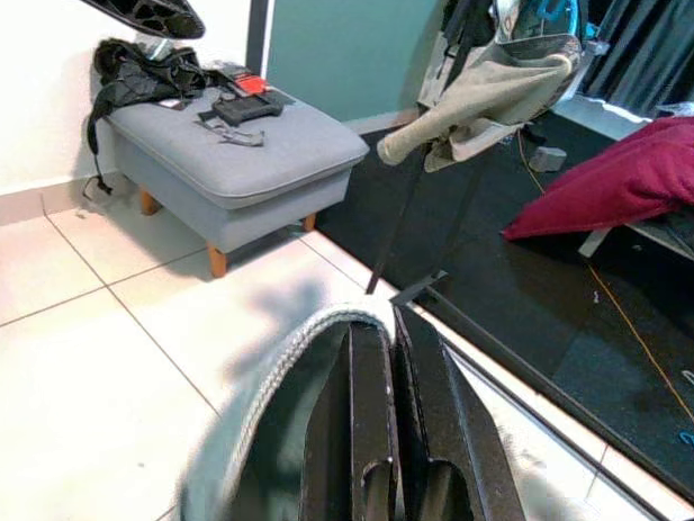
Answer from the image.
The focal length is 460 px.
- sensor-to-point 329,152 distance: 1.18 metres
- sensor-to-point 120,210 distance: 1.37 metres
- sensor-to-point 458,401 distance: 0.08 metres
